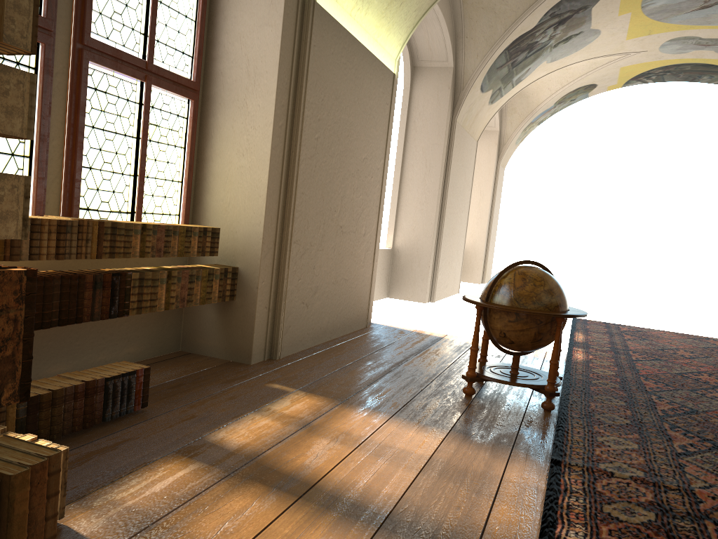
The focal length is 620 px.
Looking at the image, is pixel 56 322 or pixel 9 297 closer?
pixel 9 297

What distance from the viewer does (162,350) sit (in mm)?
6686

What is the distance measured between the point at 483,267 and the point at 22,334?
19.9 m

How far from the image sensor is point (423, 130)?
45.6 ft

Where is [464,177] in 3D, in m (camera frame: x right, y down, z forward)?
(2.71, -2.67, 15.96)

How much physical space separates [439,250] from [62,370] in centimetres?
1010

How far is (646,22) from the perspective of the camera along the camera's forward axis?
50.4 ft

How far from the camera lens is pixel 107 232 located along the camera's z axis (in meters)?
4.78

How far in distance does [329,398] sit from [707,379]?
5.79 m

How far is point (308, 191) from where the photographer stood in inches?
286

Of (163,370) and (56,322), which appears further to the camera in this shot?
(163,370)

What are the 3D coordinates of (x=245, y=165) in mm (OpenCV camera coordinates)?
(-1209, -1229, 6594)

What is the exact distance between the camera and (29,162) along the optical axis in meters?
4.78

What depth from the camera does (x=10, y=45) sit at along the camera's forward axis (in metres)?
2.47

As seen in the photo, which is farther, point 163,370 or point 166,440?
point 163,370

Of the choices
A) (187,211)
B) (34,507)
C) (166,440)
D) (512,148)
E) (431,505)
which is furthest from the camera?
(512,148)

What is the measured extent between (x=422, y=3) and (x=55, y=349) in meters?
7.17

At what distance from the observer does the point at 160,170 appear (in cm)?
625

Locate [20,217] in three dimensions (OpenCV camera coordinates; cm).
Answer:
(-141, -27, 258)

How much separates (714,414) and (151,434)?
572 centimetres

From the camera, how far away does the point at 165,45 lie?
606 centimetres

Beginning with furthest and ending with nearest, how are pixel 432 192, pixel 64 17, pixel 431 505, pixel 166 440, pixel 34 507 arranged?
1. pixel 432 192
2. pixel 64 17
3. pixel 166 440
4. pixel 431 505
5. pixel 34 507

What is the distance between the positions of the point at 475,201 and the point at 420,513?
61.0 feet
